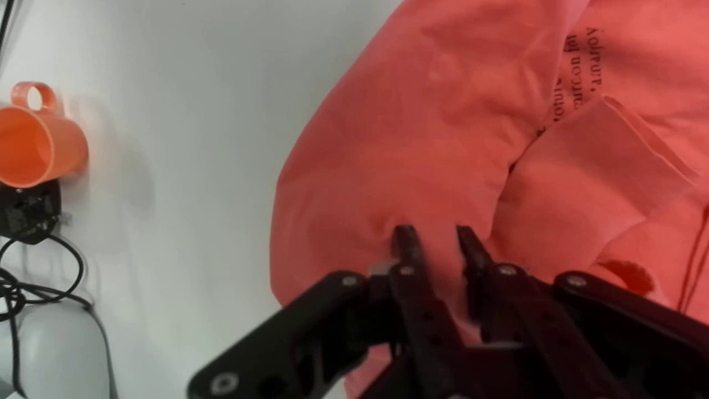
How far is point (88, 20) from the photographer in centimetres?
29.5

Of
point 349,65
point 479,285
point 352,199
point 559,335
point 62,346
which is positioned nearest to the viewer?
point 559,335

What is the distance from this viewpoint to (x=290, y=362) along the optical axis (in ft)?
0.295

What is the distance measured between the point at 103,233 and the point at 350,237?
0.291 m

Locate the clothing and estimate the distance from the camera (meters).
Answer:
(420,127), 0.186 meters

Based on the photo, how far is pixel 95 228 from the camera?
35.8 centimetres

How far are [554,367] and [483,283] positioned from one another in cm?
5.2

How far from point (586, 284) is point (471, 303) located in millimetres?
38

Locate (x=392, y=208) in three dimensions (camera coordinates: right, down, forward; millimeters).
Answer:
(15, 3, 166)

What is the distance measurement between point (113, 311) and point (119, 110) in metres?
0.196

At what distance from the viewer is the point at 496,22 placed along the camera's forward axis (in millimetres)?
188

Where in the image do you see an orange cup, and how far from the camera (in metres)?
(61, 144), 0.300 metres

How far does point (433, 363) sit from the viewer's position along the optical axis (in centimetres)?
8.0

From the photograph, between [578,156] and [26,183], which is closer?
[578,156]

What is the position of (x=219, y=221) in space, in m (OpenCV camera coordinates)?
(-0.105, 0.016, 0.314)

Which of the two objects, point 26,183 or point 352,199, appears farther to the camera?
point 26,183

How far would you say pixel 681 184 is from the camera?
19.0 cm

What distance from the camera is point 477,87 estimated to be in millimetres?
190

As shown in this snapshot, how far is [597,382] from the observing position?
0.074 meters
